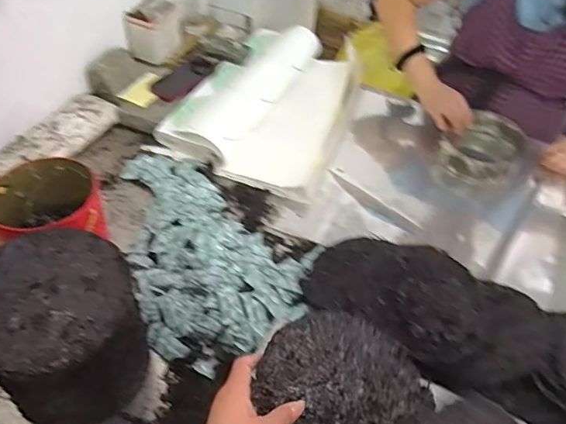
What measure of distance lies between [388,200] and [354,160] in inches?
5.20

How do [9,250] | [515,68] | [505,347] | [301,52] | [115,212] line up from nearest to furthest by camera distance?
[9,250]
[505,347]
[115,212]
[515,68]
[301,52]

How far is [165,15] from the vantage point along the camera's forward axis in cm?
119.7

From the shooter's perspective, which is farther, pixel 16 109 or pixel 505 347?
pixel 16 109

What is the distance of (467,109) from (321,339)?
80.6cm

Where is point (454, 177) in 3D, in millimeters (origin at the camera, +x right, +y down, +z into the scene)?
(368, -74, 1125)

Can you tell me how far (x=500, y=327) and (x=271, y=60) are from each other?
2.573ft

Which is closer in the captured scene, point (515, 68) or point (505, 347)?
point (505, 347)

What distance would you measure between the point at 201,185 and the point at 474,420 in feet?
2.183

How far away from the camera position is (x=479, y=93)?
1.229 metres

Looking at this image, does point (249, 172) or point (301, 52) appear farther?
point (301, 52)

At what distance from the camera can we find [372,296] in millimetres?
798

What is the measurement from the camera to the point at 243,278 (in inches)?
33.24

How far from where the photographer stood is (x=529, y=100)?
115.9 cm

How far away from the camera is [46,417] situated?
2.200 ft

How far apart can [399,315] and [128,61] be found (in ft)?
2.697

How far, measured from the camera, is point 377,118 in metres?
1.323

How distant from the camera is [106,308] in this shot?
0.617 m

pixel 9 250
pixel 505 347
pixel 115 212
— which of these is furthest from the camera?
pixel 115 212

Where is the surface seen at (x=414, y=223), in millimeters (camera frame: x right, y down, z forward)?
(261, 24, 1035)

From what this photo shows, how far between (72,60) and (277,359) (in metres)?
0.851

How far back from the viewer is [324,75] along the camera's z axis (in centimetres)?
121.2

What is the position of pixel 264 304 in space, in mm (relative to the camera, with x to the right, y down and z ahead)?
(-32, 151, 826)
